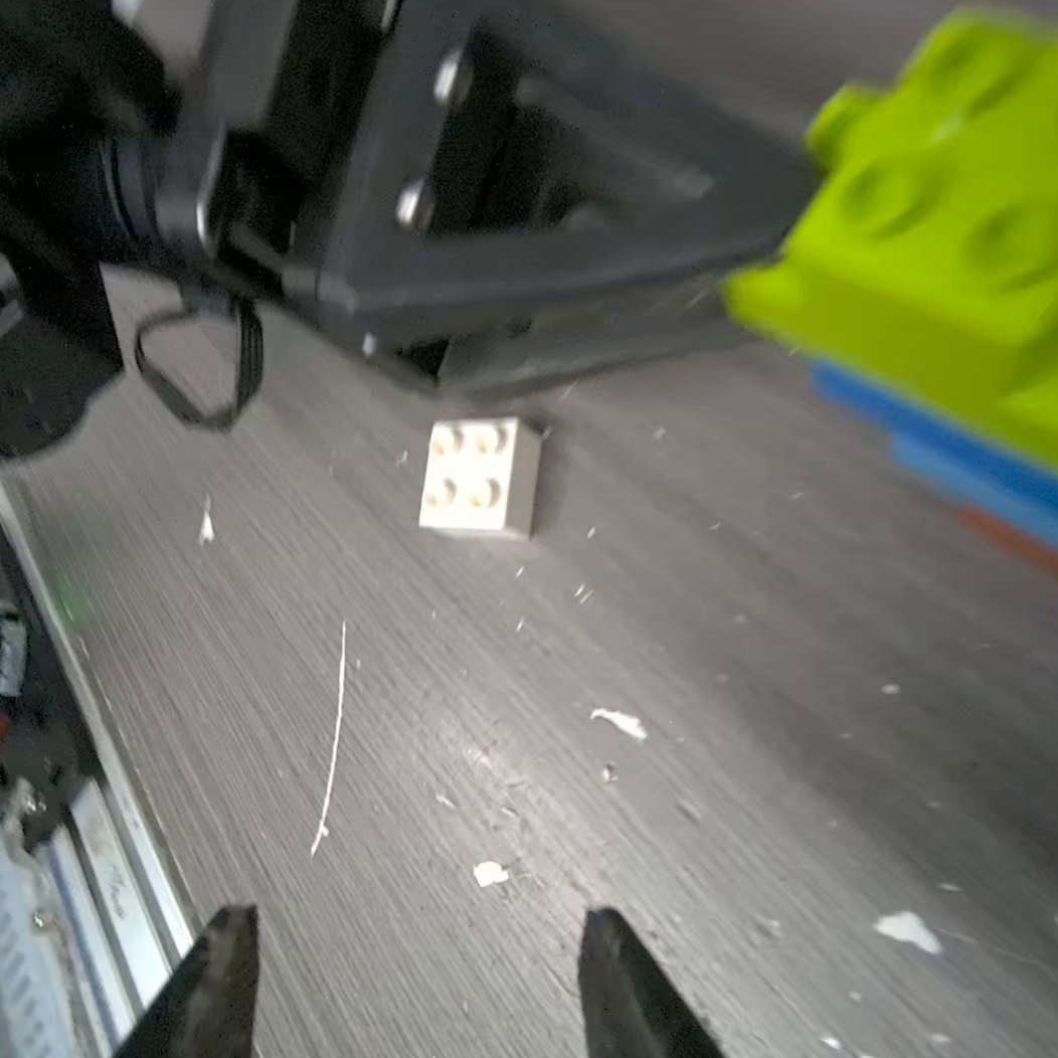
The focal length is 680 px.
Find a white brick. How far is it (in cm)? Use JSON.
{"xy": [477, 478], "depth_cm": 21.0}
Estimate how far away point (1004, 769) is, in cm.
14.4
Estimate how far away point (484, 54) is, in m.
0.12
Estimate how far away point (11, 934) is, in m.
0.34
